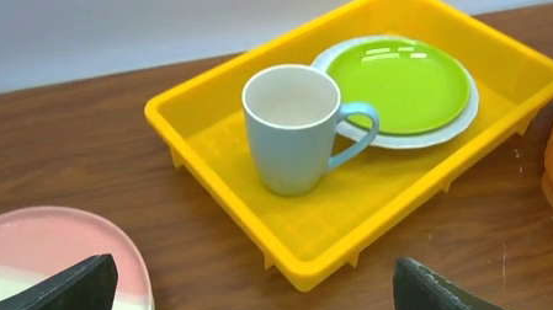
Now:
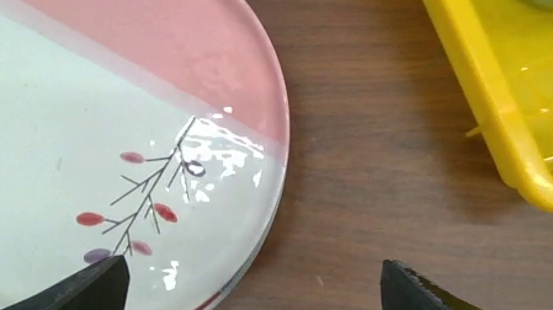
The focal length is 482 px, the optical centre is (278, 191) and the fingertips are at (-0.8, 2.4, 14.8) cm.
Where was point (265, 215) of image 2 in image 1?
out of view
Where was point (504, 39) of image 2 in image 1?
[273, 216]
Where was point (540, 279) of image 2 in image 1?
out of view
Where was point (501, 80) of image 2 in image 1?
[260, 222]
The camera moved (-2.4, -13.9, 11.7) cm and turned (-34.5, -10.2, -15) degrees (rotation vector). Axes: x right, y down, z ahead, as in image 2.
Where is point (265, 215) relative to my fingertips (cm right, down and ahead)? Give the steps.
Same point in image 1: out of view, so can't triangulate
Depth: about 23.8 cm
Right of the camera = (x - centre x) * depth / focal length = (265 - 278) * 23.8 / 482 = -0.6 cm
Down from the camera = (y - centre y) * depth / focal length = (215 - 191) * 23.8 / 482 = 1.2 cm
From the fingertips = (right, down, depth) - fingertips = (-0.6, 1.2, 23.8) - (-0.8, 2.4, 14.8) = (0.2, -1.2, 9.0) cm
Would the fingertips close on that exact spot? no
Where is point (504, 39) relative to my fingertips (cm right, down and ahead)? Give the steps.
Same point in image 1: (273, 216)
Lens distortion: small
Corrected for the turn = (273, 216) rotated by (34.5, 10.2, 15) degrees = (404, -93)
Disparity in y = -93 - 39 = -132 px
Pixels from centre = -93 - 191 = -284 px
Depth = (focal length * move down - pixels from centre * move ahead) / disparity = (482 * (-13.9) - (-284) * 11.7) / (-132) = (-6699.8 - (-3322.8)) / (-132) = -3377 / (-132) = 25.6 cm
Right of the camera = (x - centre x) * depth / focal length = (504 - 278) * 25.6 / 482 = 12.0 cm
Down from the camera = (y - centre y) * depth / focal length = (39 - 191) * 25.6 / 482 = -8.1 cm
From the fingertips = (right, down, depth) - fingertips = (12.0, -8.1, 25.6) - (-0.8, 2.4, 14.8) = (12.8, -10.5, 10.8) cm
Would the fingertips close on that exact spot? no
